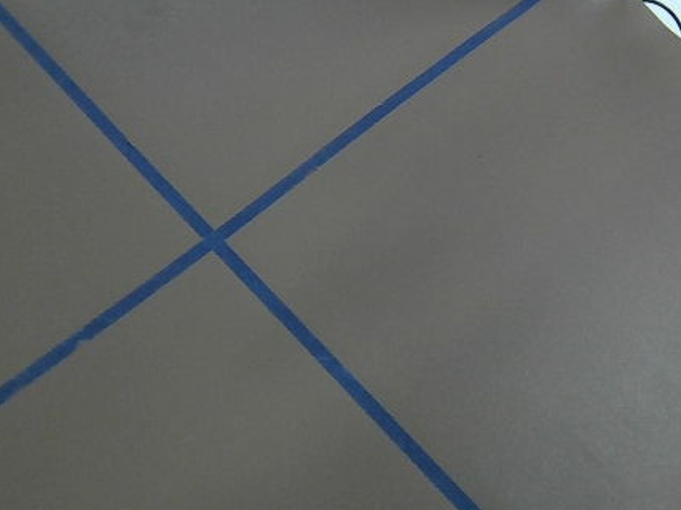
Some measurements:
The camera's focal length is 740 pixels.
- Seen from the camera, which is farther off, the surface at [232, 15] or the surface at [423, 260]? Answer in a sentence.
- Between the surface at [232, 15] and the surface at [423, 260], the object deeper in the scene is the surface at [232, 15].
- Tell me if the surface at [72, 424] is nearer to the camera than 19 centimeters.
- No.
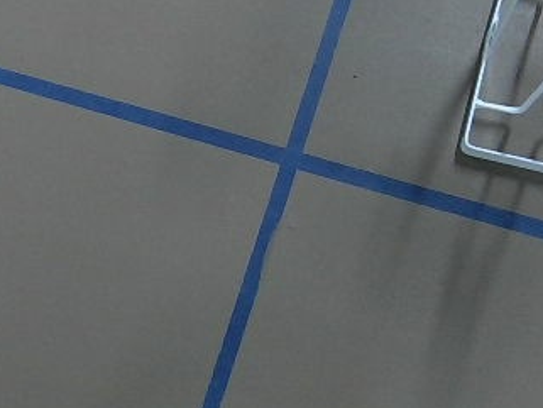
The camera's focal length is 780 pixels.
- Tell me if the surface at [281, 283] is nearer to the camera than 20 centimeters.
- No.
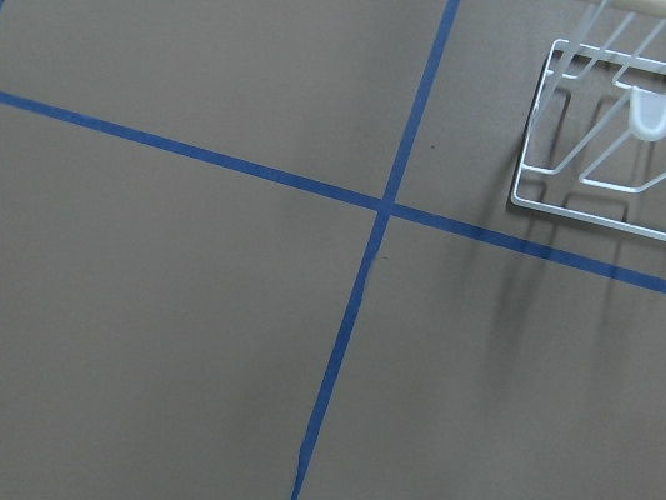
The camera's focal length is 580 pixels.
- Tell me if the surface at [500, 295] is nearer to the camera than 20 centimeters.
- No.
